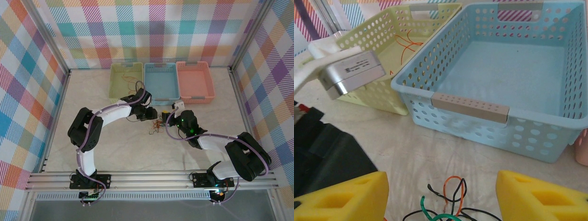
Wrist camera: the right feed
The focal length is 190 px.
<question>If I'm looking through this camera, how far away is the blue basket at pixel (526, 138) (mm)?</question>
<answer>194 millimeters</answer>
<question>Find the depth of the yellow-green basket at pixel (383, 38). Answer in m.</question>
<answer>0.48 meters</answer>
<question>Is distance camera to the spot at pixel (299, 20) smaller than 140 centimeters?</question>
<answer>yes</answer>
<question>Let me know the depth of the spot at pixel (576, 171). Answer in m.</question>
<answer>0.20 meters</answer>
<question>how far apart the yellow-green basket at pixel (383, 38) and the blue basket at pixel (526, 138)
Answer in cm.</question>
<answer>43 centimeters</answer>
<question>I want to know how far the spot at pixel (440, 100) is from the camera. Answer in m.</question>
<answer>0.19 meters</answer>
